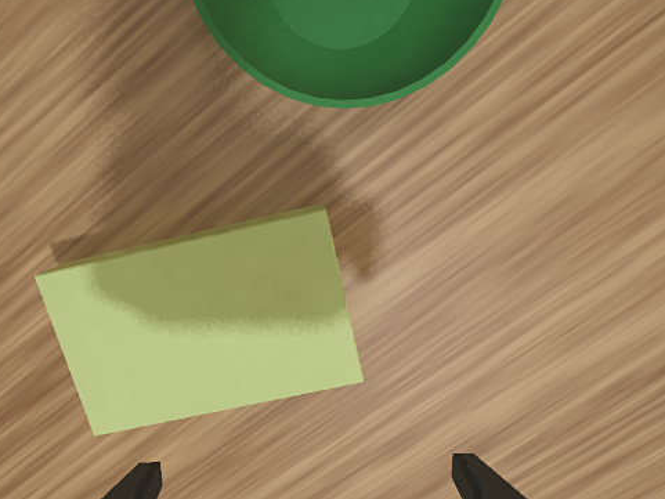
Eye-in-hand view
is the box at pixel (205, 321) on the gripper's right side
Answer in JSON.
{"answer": false}
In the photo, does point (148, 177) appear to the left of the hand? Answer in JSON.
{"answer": true}
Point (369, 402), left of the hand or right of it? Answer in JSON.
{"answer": "right"}
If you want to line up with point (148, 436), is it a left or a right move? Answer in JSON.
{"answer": "left"}
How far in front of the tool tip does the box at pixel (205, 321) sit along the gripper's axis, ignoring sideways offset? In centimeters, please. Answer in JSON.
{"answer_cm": 7.0}
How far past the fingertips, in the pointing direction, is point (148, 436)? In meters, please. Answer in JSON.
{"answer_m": 0.098}
